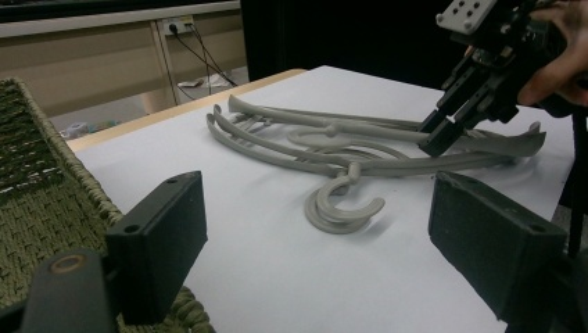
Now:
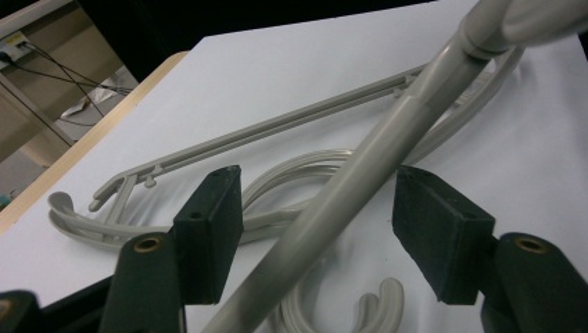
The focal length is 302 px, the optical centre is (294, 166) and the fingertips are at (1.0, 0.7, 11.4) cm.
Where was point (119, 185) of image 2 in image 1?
[249, 117]
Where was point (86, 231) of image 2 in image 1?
[224, 130]
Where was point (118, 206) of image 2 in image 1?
[245, 127]
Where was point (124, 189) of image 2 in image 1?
[251, 120]
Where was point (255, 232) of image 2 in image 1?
[315, 164]
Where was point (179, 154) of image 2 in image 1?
[289, 115]
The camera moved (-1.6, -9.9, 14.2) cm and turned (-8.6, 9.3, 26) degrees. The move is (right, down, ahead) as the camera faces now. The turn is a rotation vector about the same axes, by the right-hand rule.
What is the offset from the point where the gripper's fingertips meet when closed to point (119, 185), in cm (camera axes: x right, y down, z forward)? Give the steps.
In image 1: (249, 117)
Lens distortion: small
Corrected for the turn = (249, 117) rotated by (8.6, -9.3, -26) degrees = (167, 106)
Disparity in y = 106 - 185 = -79 px
Pixels from centre = 106 - 166 = -60 px
Depth = (focal length × move down - pixels from centre × move ahead) / disparity = (302 × (-9.9) - (-60) × 14.2) / (-79) = (-2989.8 - (-852)) / (-79) = -2137.8 / (-79) = 27.1 cm
Right of the camera = (x - centre x) × depth / focal length = (119 - 294) × 27.1 / 302 = -15.7 cm
Down from the camera = (y - centre y) × depth / focal length = (185 - 166) × 27.1 / 302 = 1.7 cm
From the fingertips = (right, down, depth) - fingertips = (-15.7, 1.7, 27.1) - (1.0, 0.7, 11.4) = (-16.7, 1.0, 15.7) cm
Would the fingertips close on that exact spot? no
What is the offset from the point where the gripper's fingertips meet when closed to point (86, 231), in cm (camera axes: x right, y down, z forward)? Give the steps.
In image 1: (224, 130)
Lens distortion: small
Corrected for the turn = (224, 130) rotated by (8.6, -9.3, -26) degrees = (149, 130)
Disparity in y = 130 - 231 = -101 px
Pixels from centre = 130 - 166 = -36 px
Depth = (focal length × move down - pixels from centre × move ahead) / disparity = (302 × (-9.9) - (-36) × 14.2) / (-101) = (-2989.8 - (-511.2)) / (-101) = -2478.6 / (-101) = 24.5 cm
Right of the camera ≈ -17.0 cm
Down from the camera ≈ 5.3 cm
From the fingertips = (right, down, depth) - fingertips = (-17.0, 5.3, 24.5) - (1.0, 0.7, 11.4) = (-18.0, 4.6, 13.1) cm
Would the fingertips close on that exact spot? no
